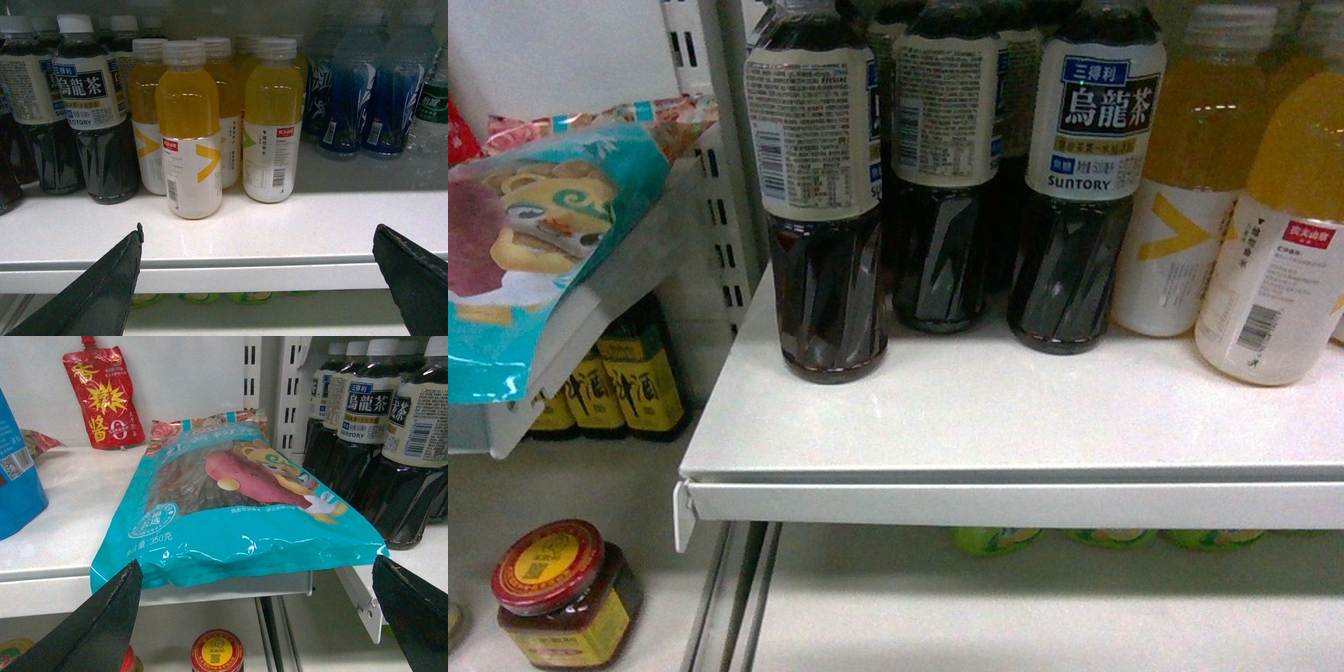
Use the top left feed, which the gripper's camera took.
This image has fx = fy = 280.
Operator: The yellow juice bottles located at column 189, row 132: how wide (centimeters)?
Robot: 6 cm
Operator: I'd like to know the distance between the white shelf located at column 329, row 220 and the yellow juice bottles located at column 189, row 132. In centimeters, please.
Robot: 19 cm
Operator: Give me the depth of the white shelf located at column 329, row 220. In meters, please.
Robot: 0.32 m
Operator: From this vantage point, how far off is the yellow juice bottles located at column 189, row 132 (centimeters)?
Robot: 27 cm
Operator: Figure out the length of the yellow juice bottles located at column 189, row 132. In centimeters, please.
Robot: 18 cm
